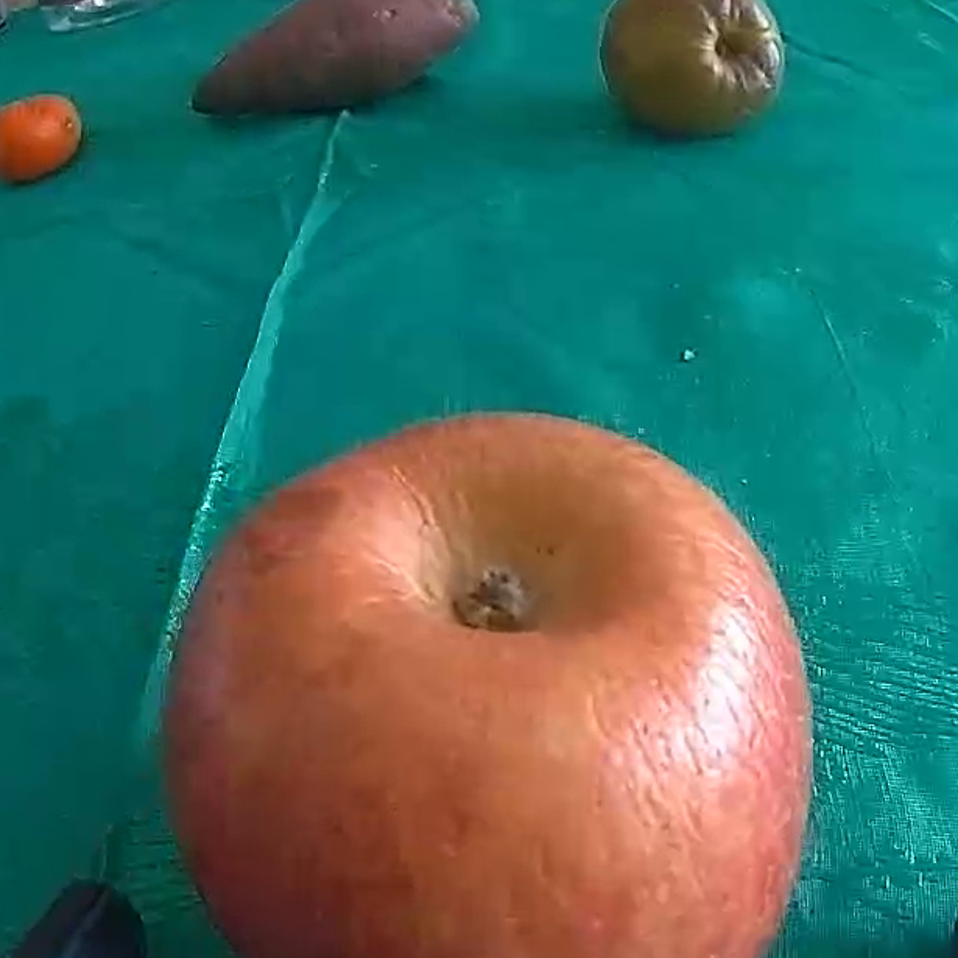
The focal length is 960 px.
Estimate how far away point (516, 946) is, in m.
0.069
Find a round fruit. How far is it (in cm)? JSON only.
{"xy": [488, 712], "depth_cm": 7.2}
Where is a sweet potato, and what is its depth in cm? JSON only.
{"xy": [349, 44], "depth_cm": 23.5}
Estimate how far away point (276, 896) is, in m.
0.073
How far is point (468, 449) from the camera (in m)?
0.093
